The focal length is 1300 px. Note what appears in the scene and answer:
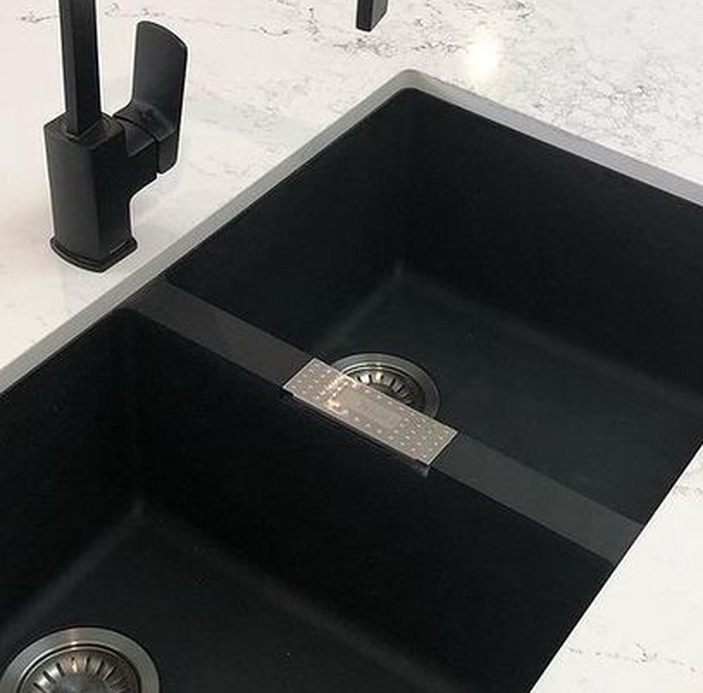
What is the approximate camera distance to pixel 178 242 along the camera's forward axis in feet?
3.33

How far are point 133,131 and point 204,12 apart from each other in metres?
0.34

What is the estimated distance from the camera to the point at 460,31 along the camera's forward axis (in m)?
1.25

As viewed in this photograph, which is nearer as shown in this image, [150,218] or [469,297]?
[150,218]

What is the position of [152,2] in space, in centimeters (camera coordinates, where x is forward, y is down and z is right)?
(125, -33, -19)

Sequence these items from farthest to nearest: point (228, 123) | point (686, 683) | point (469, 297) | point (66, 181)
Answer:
1. point (469, 297)
2. point (228, 123)
3. point (66, 181)
4. point (686, 683)

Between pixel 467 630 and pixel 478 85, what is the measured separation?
50 cm

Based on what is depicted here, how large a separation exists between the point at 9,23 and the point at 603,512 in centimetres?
72

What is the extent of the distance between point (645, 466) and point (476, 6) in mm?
477

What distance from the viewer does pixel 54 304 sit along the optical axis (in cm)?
95

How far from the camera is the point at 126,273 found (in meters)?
0.98

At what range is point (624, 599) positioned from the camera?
773 mm

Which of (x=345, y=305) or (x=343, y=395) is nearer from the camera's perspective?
(x=343, y=395)

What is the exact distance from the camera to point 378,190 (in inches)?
49.5

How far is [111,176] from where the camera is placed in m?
0.93

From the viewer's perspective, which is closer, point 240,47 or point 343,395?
point 343,395

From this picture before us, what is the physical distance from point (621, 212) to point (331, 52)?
305mm

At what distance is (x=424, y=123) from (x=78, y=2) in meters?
0.43

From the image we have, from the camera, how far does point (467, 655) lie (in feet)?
3.31

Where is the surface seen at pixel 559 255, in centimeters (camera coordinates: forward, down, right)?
(125, -9, 20)

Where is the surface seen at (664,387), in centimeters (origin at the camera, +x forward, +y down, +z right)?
(126, 4, 30)

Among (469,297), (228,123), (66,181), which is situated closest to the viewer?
(66,181)

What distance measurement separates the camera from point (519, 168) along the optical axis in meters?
1.20
